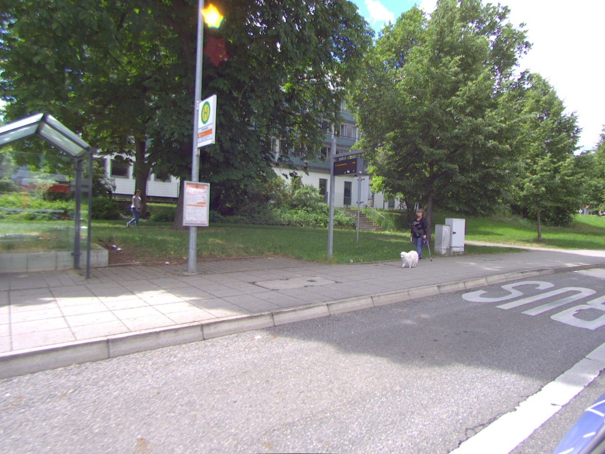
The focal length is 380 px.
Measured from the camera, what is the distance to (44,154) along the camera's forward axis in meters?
10.6

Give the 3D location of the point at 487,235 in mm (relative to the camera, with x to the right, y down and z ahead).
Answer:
(11715, 493, 23961)

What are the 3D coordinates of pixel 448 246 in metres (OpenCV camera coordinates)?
(5.22, 0.65, 13.50)

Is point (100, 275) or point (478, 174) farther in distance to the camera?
point (478, 174)

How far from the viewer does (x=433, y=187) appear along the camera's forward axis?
54.1 feet

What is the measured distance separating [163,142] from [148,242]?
4175 millimetres

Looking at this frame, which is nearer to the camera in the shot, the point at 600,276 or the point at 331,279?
the point at 331,279

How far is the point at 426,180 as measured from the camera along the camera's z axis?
1628cm

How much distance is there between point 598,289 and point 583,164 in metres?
15.2

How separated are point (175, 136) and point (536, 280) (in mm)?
10380

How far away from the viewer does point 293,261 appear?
9999 millimetres

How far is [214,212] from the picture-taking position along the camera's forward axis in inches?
869

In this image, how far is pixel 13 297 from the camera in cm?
524

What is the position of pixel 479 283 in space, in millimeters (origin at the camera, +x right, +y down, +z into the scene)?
(3912, 1211, 8383)

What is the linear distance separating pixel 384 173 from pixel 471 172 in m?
3.36

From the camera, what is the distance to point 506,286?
27.8 feet

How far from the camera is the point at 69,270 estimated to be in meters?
7.72

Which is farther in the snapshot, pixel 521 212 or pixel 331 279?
pixel 521 212

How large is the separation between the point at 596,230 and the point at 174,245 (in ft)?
107

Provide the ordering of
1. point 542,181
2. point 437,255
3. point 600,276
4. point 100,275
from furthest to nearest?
point 542,181
point 437,255
point 600,276
point 100,275

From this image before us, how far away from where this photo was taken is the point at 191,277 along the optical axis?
7221 mm

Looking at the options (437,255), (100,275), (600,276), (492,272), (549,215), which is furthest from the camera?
(549,215)

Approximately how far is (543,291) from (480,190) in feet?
25.7
